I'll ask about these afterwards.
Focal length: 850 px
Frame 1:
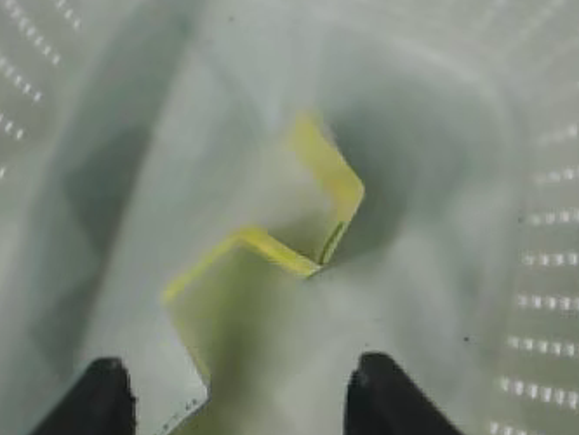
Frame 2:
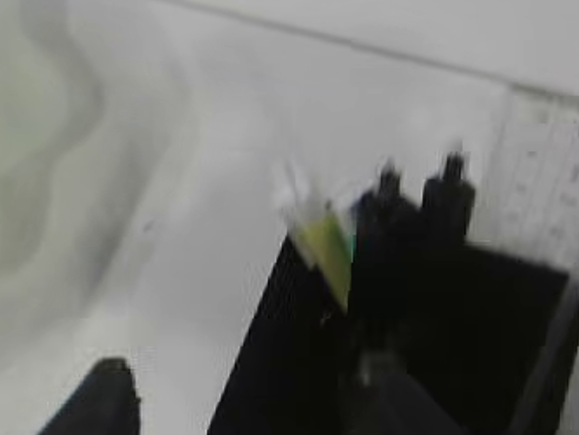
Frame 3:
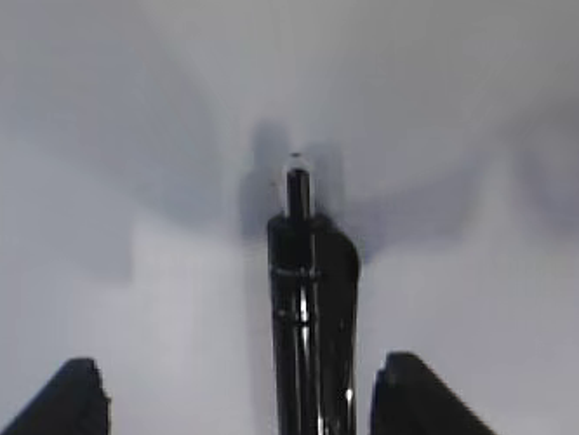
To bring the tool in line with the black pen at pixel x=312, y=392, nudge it right.
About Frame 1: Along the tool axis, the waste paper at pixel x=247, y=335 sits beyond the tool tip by 3 inches.
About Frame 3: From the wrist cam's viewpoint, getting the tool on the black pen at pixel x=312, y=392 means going down.
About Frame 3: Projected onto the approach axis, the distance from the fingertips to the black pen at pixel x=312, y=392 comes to 1 inch.
